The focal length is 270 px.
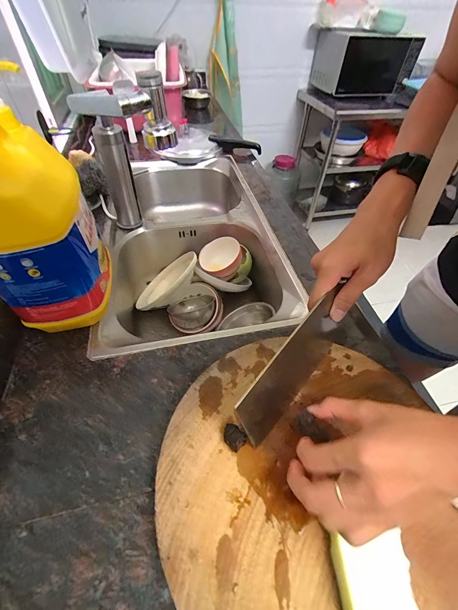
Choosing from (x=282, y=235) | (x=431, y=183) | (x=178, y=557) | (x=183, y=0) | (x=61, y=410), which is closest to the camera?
(x=178, y=557)

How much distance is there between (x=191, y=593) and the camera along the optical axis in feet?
0.773

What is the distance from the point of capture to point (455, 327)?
1.809 feet

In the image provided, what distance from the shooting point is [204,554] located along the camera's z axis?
0.252m

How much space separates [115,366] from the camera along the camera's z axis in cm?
41.6

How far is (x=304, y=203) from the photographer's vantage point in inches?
80.36

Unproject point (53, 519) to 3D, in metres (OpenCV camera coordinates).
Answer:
(-0.191, 0.233, 0.297)

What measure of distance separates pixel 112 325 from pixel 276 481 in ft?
1.130

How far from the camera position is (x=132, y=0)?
1456 millimetres

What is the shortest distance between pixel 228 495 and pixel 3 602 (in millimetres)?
227

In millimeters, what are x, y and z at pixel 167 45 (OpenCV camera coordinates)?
(-270, -1147, 1207)

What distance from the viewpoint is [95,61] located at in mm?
1472

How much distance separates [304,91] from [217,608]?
245.3 cm

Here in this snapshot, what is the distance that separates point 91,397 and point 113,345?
0.085 metres

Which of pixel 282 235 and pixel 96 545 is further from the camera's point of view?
pixel 282 235

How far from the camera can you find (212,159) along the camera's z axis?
952mm

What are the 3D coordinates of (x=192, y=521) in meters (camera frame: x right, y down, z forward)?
(-0.036, 0.212, 0.267)

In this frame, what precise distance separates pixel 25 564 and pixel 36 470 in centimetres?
8.6

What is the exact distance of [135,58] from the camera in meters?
1.253

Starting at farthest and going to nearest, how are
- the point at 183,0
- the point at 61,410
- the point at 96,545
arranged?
the point at 183,0 > the point at 61,410 > the point at 96,545

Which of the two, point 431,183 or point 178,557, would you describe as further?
point 431,183

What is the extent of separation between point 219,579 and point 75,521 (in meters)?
0.167

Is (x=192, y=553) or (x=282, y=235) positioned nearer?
(x=192, y=553)
